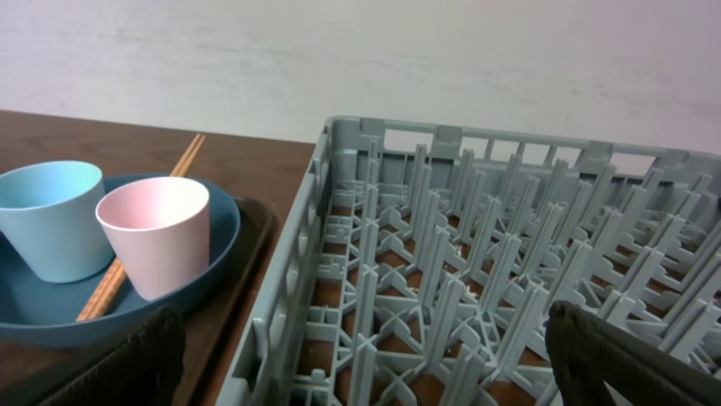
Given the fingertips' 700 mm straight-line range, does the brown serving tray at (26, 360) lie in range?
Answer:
yes
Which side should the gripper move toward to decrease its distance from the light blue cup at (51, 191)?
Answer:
left
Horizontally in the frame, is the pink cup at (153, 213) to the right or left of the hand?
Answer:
left
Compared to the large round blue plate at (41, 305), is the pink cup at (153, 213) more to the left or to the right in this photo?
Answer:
right
